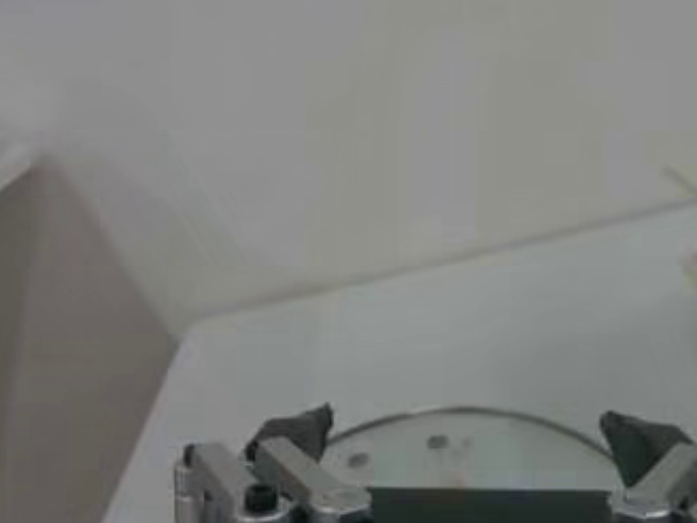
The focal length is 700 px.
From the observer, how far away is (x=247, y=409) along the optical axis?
0.56m

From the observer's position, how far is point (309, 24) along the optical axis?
59.8 cm

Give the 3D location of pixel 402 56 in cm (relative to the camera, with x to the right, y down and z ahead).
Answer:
(4.8, -17.8, 60.4)

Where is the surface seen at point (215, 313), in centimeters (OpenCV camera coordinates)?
(-13.1, 5.2, 73.2)

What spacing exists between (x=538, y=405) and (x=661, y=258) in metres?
0.20

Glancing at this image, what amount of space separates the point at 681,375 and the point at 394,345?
0.23m

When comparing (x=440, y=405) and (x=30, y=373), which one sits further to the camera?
(x=30, y=373)

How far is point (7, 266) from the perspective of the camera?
72.2 cm

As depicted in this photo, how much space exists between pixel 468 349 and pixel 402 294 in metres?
0.12

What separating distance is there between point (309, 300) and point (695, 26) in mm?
433

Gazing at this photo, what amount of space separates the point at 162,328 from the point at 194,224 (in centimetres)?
12.4

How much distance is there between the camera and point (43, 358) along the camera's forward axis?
76.8 centimetres

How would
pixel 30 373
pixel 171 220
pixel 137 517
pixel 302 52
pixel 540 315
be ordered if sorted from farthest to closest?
pixel 30 373, pixel 171 220, pixel 302 52, pixel 540 315, pixel 137 517

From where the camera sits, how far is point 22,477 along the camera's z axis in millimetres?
840

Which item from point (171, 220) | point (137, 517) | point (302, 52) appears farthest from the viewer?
point (171, 220)

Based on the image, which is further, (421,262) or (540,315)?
(421,262)

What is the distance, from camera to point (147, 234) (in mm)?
699

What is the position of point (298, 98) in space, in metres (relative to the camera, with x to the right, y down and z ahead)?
(-0.042, -0.144, 0.628)

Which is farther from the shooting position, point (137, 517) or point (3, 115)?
point (3, 115)

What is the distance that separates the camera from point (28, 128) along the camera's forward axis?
656 millimetres

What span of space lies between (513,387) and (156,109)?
0.39m

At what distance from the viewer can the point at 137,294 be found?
72.9 centimetres

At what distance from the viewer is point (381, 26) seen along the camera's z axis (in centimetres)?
59.4
